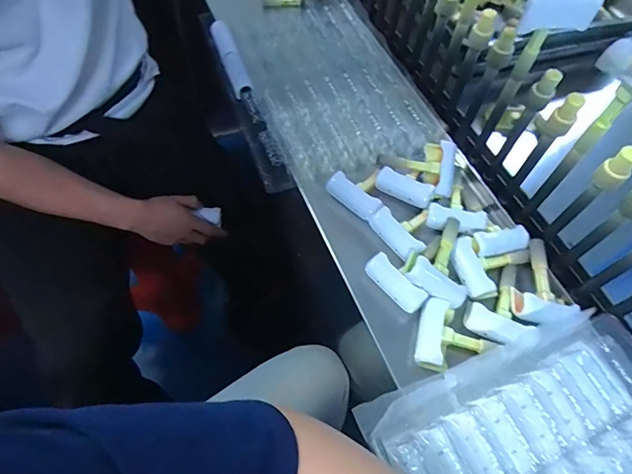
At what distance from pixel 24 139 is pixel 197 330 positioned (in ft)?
2.505

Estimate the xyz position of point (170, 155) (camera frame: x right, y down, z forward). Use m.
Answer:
(-0.291, -0.163, 0.846)

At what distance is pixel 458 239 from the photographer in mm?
516

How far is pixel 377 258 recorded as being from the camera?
1.642ft

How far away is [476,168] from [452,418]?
0.362 meters

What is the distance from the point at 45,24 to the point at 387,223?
49.5 cm

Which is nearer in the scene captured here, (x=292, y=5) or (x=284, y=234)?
(x=292, y=5)

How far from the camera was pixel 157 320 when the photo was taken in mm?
1143

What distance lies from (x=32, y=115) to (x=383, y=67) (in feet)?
1.680

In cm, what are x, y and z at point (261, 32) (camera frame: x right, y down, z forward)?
(-9.4, -35.1, 72.7)

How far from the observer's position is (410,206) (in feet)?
1.815

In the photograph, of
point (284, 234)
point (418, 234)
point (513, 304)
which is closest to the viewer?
point (513, 304)

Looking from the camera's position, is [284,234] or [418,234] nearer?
[418,234]

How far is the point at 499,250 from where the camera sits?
524mm

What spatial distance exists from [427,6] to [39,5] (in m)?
0.500

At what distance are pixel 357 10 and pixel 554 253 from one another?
521 millimetres

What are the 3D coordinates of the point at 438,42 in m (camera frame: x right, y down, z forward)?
(0.176, -0.282, 0.610)

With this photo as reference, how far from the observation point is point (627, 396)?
40.8 centimetres

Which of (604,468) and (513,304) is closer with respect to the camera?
(604,468)

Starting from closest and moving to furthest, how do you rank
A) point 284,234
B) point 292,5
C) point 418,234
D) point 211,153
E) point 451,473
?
1. point 451,473
2. point 418,234
3. point 292,5
4. point 211,153
5. point 284,234

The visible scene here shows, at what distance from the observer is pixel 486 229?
534mm

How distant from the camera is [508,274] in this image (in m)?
0.522

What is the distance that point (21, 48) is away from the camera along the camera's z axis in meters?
0.522
